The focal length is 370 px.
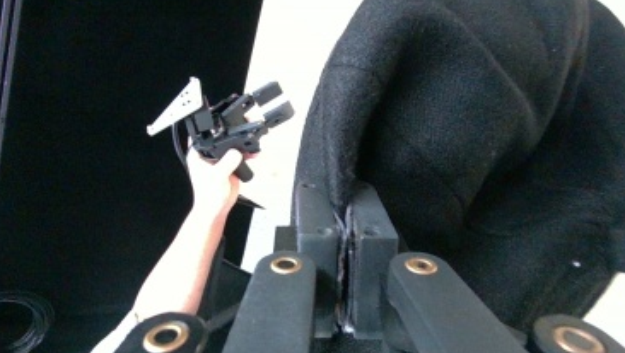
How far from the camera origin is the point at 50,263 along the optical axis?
120.3cm

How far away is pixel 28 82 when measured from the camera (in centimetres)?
102.9

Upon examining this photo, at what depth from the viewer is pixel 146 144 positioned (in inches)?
49.82

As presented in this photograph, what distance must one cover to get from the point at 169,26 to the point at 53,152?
542mm

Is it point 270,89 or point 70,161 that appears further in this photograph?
point 70,161

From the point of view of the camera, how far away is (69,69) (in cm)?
107.8

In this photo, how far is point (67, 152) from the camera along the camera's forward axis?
1136 mm

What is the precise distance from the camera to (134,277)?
1.379m

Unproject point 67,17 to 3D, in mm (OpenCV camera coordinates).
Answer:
(-704, -457, 1041)

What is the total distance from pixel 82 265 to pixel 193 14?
3.112 ft

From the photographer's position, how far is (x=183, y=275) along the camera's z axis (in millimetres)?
499

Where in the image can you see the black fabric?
(485, 123)

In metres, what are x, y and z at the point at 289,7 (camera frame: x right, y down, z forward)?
(-0.038, -0.279, 0.614)

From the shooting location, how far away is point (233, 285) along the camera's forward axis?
61.5 centimetres

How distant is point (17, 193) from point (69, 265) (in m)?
0.301

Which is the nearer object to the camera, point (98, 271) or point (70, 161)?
point (70, 161)

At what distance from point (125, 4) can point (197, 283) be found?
0.997 m

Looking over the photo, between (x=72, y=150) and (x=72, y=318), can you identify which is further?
(x=72, y=318)
